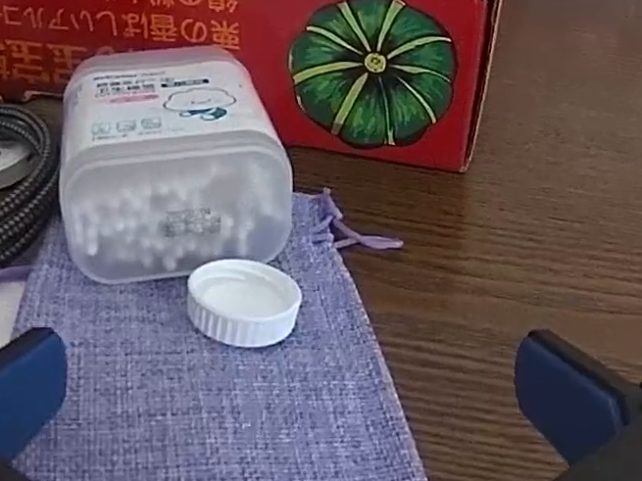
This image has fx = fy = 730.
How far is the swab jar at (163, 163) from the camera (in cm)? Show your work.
Actual size ≈ 6.0 cm
Endpoints: (60, 173), (285, 153)
Size in the image = √((285 - 60)² + (173 - 153)²) = 226 px
Depth = focal length · actual size / size in the image = 730 · 6.0 / 226 = 19.4 cm
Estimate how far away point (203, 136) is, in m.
0.191
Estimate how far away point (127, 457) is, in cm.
14.5
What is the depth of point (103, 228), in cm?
18.9
